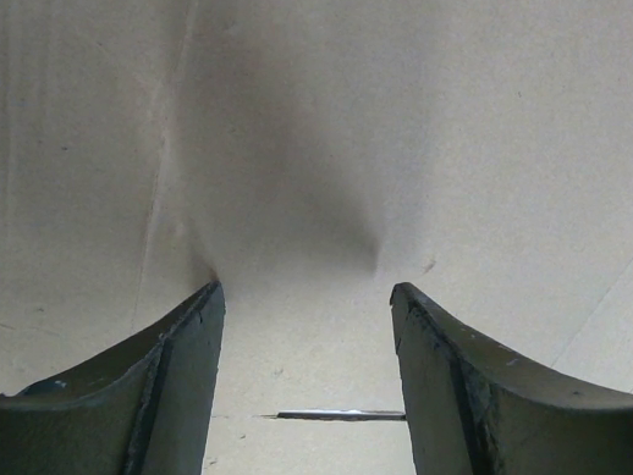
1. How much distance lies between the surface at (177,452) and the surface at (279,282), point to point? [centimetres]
They're about 6.6 centimetres apart.
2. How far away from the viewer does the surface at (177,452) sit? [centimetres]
Approximately 9.9 centimetres.
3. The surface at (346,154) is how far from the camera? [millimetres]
135 millimetres.
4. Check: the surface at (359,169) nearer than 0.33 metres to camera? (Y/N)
Y
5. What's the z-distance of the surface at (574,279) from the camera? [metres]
Close to 0.186 metres.
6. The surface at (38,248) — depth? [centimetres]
Approximately 13.1 centimetres.
